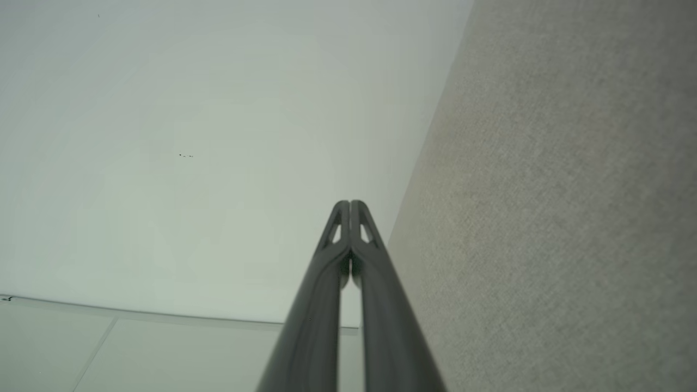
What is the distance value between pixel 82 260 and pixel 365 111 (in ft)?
3.196

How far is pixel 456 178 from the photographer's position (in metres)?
0.276

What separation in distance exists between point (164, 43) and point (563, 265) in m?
0.698

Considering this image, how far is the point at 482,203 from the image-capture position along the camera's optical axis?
22.4cm

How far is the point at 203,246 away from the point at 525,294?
808 mm

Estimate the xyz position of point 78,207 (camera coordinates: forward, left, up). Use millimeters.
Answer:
(704, 744, -42)

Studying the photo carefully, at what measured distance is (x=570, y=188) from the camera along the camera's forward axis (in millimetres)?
147

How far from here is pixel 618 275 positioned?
118 millimetres

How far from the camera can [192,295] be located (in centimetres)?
87.5

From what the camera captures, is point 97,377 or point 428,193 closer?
point 428,193

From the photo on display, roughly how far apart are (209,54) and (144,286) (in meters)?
0.780

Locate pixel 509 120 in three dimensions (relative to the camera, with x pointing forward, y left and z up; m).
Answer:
(0.204, -0.127, 0.057)

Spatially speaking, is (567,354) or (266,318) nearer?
(567,354)

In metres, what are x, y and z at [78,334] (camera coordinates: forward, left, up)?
(0.760, 0.819, -0.433)

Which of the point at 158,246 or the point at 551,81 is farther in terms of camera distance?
the point at 158,246

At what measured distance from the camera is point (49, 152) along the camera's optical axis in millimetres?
618

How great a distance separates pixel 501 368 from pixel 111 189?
2.954 feet

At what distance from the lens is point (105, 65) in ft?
1.707

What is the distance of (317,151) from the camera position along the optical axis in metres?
0.648

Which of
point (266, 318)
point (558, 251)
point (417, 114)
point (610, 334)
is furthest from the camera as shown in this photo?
point (266, 318)

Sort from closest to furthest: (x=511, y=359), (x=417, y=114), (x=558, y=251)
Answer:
(x=558, y=251) < (x=511, y=359) < (x=417, y=114)

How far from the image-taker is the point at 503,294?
18.5 centimetres

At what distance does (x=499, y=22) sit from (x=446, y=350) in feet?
1.016
